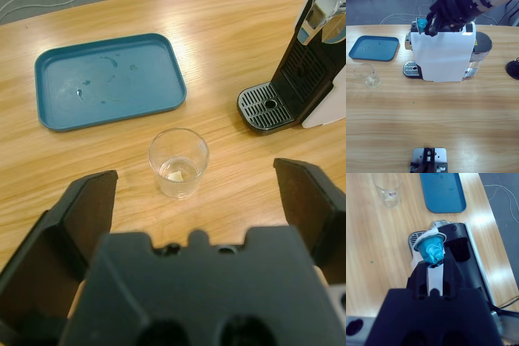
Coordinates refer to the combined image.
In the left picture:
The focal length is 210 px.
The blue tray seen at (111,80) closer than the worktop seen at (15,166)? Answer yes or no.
no
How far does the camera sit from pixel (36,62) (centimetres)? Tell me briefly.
The camera is separated from pixel (36,62) by 39.8 centimetres.
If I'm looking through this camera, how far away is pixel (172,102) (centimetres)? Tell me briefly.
Pixel (172,102) is at a depth of 37.7 centimetres.
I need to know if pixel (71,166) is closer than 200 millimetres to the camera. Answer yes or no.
no
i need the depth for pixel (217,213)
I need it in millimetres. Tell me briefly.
Pixel (217,213) lies at roughly 308 millimetres from the camera.
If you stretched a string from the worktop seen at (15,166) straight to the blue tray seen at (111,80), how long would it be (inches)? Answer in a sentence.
The Euclidean distance from the worktop seen at (15,166) to the blue tray seen at (111,80) measures 8.1 inches.
